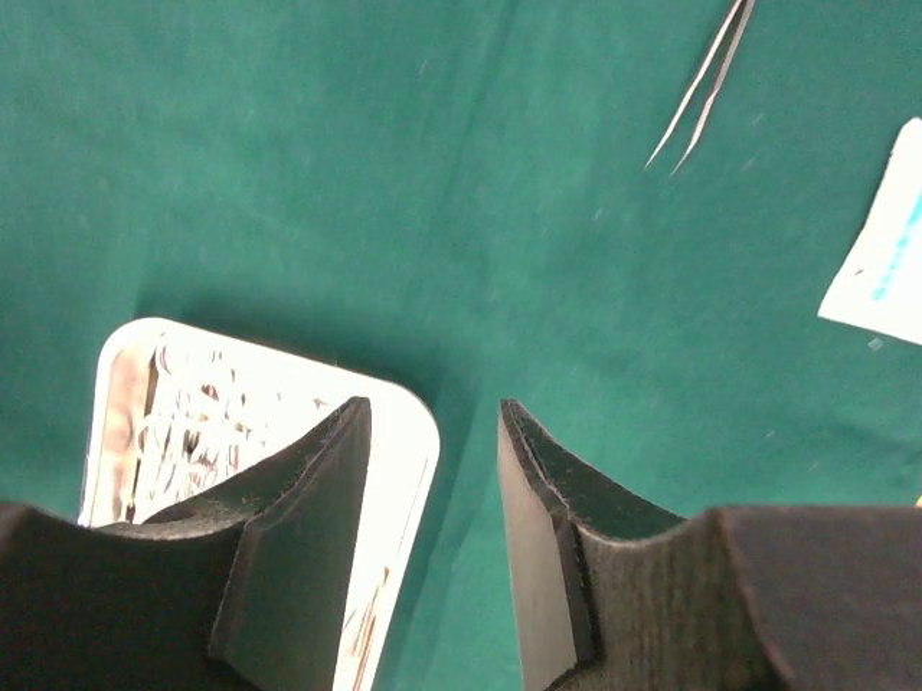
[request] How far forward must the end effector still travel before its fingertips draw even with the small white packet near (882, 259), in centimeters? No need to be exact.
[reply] 12 centimeters.
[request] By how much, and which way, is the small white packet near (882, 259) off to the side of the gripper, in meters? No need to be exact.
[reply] Right by 0.21 meters.
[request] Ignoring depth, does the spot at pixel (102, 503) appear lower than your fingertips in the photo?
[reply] Yes.
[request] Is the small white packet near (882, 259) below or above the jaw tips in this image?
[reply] Above.
